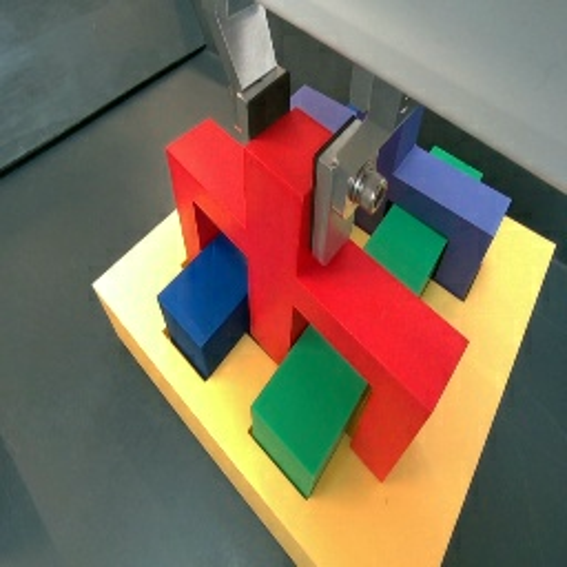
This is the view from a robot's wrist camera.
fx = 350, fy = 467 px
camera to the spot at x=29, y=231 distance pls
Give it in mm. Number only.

327

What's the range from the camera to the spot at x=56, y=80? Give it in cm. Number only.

39.3

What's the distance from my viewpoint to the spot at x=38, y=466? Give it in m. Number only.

0.226

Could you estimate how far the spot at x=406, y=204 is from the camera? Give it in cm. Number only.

21.9

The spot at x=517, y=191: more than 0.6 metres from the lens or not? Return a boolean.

false

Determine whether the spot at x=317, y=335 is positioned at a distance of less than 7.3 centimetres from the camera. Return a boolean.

false

